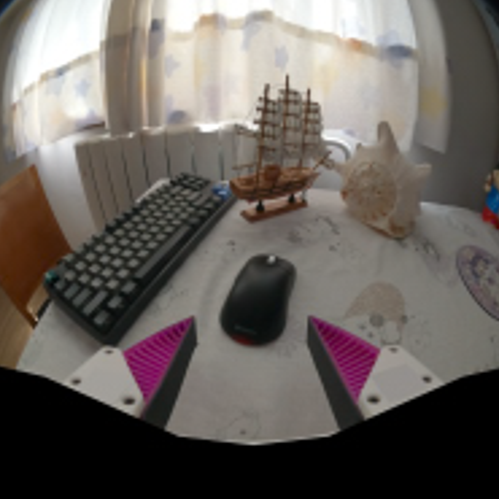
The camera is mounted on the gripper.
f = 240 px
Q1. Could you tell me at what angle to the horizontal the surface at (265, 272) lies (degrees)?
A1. 6

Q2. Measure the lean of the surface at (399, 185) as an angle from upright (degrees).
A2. 24

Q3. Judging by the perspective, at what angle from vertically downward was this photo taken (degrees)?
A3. 51

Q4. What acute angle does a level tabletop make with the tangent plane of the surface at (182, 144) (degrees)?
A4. 90

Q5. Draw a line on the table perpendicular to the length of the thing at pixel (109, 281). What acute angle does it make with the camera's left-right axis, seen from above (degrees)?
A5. 20

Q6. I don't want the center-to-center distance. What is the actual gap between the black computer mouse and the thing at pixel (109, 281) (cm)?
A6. 7.8

